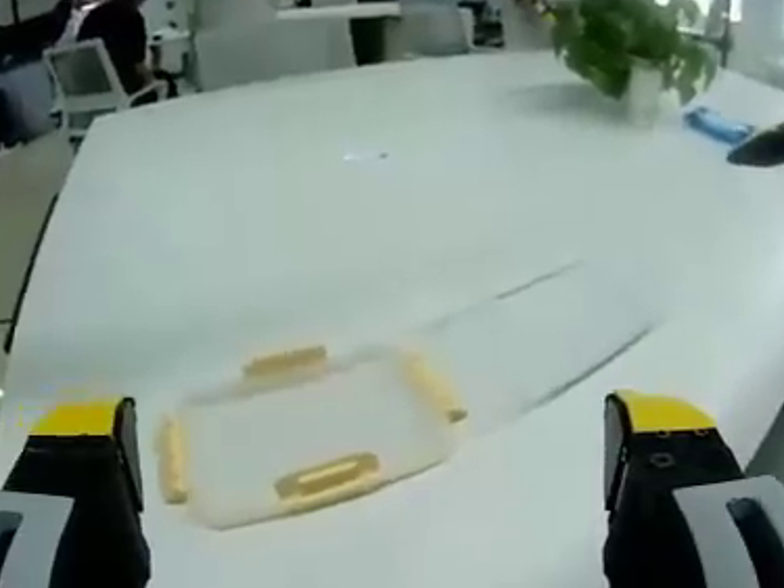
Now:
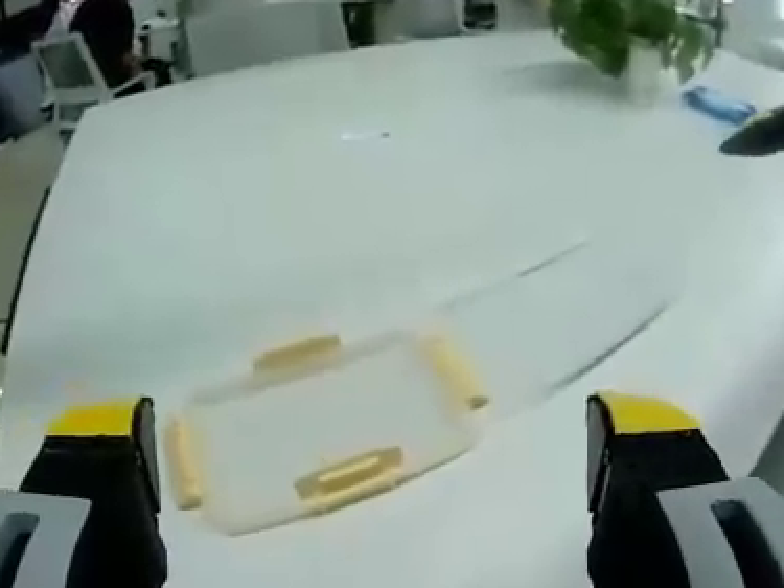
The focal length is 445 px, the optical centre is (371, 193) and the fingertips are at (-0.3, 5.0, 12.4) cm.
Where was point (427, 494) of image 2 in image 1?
[405, 500]
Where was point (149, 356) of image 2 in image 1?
[147, 360]
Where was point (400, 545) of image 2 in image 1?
[373, 547]
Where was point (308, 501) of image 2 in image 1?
[287, 500]
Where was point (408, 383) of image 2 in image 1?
[385, 397]
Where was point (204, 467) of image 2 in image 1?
[190, 465]
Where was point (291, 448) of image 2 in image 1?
[274, 452]
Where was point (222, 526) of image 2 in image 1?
[208, 521]
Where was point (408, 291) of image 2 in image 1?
[401, 306]
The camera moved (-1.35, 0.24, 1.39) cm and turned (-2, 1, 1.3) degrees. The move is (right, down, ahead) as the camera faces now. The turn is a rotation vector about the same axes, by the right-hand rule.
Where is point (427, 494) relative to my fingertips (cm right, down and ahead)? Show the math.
In image 1: (405, 500)
Lens distortion: too large to triangulate
Depth: about 21.2 cm
Right of the camera: about 3.2 cm
Down from the camera: about 17.3 cm
From the fingertips = (right, down, depth) - fingertips = (3.2, 17.3, 21.2) - (-0.3, 5.0, 12.4) = (3.5, 12.3, 8.8) cm
Between the fingers? no
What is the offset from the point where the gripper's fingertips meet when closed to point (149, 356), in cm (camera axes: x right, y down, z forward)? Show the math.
In image 1: (147, 360)
Lens distortion: too large to triangulate
Depth: about 30.6 cm
Right of the camera: about -17.7 cm
Down from the camera: about 13.0 cm
From the fingertips = (right, down, depth) - fingertips = (-17.7, 13.0, 30.6) - (-0.3, 5.0, 12.4) = (-17.4, 8.0, 18.2) cm
Between the fingers? no
